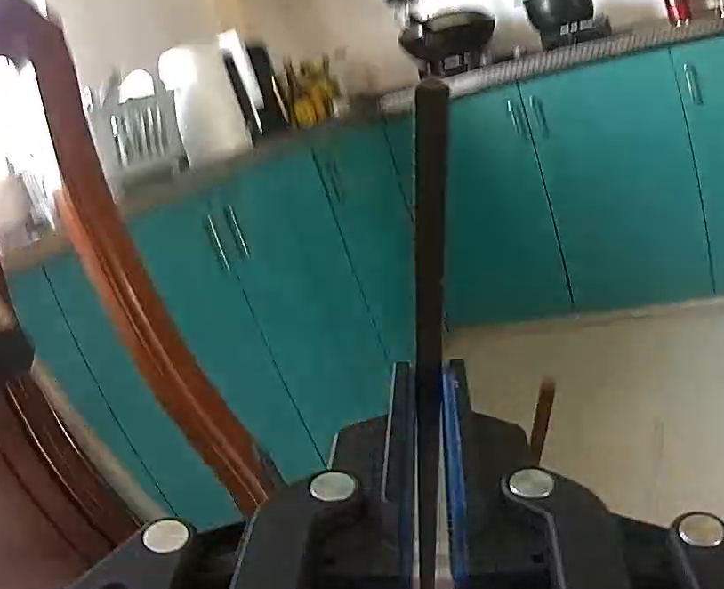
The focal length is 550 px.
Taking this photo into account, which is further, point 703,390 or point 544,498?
point 703,390

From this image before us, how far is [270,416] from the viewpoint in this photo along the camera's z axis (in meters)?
1.074

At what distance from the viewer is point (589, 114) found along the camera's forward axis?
4.217 ft

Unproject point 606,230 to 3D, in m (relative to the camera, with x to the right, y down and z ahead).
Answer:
(0.673, -0.169, 1.402)

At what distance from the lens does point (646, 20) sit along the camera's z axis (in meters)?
1.496

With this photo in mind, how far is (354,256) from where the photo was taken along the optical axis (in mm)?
1390

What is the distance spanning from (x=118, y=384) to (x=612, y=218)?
126.6cm

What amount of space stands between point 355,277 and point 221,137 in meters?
0.491

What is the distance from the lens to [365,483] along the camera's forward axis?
92 mm

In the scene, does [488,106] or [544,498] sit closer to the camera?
[544,498]

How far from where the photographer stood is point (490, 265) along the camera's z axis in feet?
5.320

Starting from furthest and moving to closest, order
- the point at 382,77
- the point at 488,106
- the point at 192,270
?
the point at 382,77
the point at 488,106
the point at 192,270

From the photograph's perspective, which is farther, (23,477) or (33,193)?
(33,193)

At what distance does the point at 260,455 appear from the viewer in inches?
17.13

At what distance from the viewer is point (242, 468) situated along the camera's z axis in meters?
0.420

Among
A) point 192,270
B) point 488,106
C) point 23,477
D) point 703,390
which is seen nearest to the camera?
point 23,477

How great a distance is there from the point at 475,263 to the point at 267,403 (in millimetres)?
839

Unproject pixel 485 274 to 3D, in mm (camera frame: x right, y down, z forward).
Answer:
(374, -59, 1640)

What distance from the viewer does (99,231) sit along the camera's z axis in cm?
37.2

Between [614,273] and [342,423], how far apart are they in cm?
86.3

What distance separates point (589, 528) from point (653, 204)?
1465 mm

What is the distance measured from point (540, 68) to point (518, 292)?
670 mm

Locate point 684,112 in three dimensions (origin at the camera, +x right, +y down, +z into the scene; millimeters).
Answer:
(813, -453, 1159)
